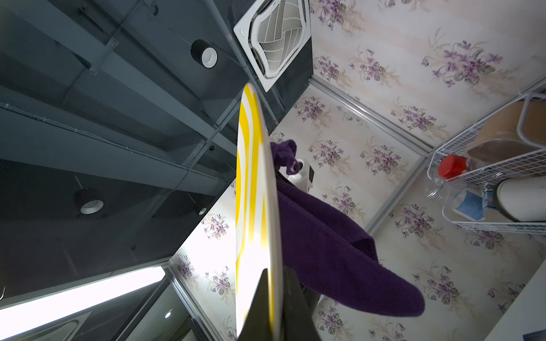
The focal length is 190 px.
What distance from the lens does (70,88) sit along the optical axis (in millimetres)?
1662

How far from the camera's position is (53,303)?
480 millimetres

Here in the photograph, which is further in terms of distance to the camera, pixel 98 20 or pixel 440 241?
pixel 98 20

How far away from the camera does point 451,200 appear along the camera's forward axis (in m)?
0.515

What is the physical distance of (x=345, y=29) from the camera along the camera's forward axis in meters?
0.565

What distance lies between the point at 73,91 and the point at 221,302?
84.03 inches

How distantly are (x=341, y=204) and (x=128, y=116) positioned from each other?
95.67 inches

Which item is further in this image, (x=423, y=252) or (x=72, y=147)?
(x=72, y=147)

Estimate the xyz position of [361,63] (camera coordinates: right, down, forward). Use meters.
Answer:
(0.280, -0.319, 0.620)

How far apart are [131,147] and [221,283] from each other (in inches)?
74.79

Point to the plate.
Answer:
(254, 188)

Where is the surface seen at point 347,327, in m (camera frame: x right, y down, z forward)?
(0.259, 0.523, 0.678)

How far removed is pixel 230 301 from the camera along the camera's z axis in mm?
779

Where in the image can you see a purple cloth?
[325,244]

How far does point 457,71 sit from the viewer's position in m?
0.443

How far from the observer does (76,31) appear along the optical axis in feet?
3.901

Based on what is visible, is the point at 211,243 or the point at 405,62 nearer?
the point at 405,62

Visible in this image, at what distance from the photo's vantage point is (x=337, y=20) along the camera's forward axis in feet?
1.829

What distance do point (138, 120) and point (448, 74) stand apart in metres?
2.690
